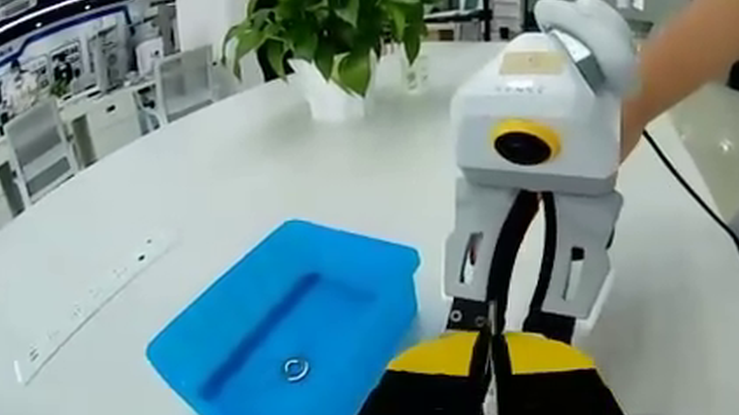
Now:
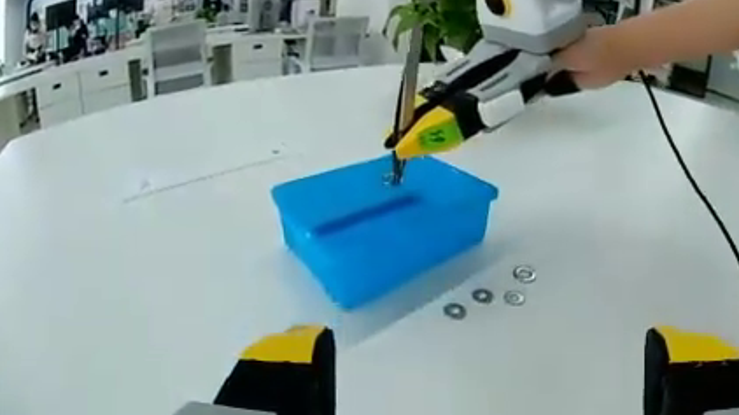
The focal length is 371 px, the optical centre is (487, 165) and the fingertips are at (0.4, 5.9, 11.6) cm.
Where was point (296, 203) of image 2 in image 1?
[180, 356]
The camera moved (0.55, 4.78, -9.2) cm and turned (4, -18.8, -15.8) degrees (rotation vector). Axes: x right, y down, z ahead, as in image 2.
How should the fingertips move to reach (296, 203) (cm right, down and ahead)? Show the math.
In image 1: (180, 356)
Lens distortion: too large to triangulate
Estimated depth: about 29.4 cm
Right of the camera: about -16.7 cm
Down from the camera: about 3.4 cm
From the fingertips = (right, down, depth) - fingertips = (-16.7, 3.4, 29.4) - (0.4, 5.9, 11.6) = (-17.1, -2.5, 17.8) cm
Would the fingertips close on that exact spot? no
